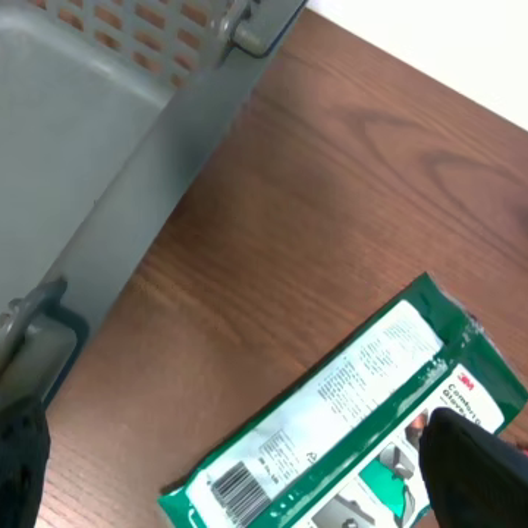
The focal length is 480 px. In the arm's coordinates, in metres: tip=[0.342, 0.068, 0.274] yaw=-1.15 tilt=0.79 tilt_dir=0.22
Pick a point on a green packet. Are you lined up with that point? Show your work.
Green packet: at (317, 467)
Spot straight below the gripper: (151, 422)
Gap right in the picture ≈ 0.124 m
Gap up in the picture ≈ -0.031 m
Picture right, in the arm's axes = (cos(yaw), sin(yaw)) = (cos(-1.15), sin(-1.15)) = (0.408, -0.913)
Picture up, in the arm's axes = (-sin(yaw), cos(yaw)) = (0.913, 0.408)
Move = gap right × picture right + gap up × picture up = 0.124 × (0.408, -0.913) + (-0.031) × (0.913, 0.408) = (0.022, -0.126) m
New position = tip + move = (0.342, 0.068) + (0.022, -0.126) = (0.364, -0.058) m
Length of the move = √(0.022² + (-0.126)²) = 0.128 m
Lined up (within 0.02 m)? 0.128 ≥ 0.02, so no
